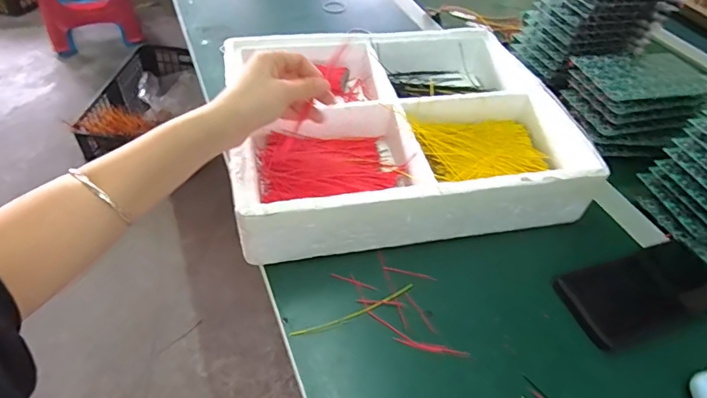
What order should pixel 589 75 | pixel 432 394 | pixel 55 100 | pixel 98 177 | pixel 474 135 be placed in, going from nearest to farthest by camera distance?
pixel 98 177
pixel 432 394
pixel 474 135
pixel 589 75
pixel 55 100

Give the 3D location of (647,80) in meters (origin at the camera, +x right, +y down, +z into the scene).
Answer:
(0.390, -0.157, 0.608)

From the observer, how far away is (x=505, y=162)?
20.46 inches

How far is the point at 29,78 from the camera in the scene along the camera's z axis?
2032 millimetres

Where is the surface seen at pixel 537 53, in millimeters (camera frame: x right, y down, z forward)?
(297, -235, 740)

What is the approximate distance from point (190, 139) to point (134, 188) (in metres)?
0.057

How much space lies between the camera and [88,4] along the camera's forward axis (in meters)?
2.097

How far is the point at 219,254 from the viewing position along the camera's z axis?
4.271 feet

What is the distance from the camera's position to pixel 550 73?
2.347ft

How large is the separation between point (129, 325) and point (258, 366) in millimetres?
352

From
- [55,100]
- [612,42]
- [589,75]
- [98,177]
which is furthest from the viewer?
[55,100]

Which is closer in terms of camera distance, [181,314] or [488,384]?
[488,384]

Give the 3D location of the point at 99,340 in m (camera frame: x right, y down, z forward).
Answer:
(-0.635, 0.355, 1.149)

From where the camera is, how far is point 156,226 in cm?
130.1

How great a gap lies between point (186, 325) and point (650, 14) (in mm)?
1195

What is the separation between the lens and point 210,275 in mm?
1279

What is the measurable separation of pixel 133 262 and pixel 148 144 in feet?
3.364

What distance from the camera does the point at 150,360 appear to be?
45.11 inches

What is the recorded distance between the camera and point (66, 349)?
1.117 meters

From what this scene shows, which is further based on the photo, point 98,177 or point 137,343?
point 137,343

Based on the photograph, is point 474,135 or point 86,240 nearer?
point 86,240

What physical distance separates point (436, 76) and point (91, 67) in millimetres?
1863

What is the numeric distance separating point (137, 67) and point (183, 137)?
5.795ft
